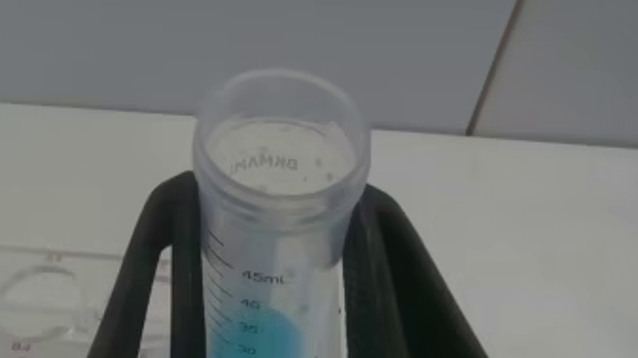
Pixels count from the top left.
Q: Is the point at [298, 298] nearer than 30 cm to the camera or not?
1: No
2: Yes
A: 2
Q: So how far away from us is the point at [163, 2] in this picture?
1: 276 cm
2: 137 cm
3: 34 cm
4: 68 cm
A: 3
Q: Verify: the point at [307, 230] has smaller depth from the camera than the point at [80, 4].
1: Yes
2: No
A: 1
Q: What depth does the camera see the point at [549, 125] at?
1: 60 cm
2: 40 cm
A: 2
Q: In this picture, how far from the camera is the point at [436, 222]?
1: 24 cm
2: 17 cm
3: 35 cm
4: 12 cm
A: 3
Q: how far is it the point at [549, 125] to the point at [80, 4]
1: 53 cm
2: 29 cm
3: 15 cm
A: 2
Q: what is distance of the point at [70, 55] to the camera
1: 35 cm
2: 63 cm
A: 1
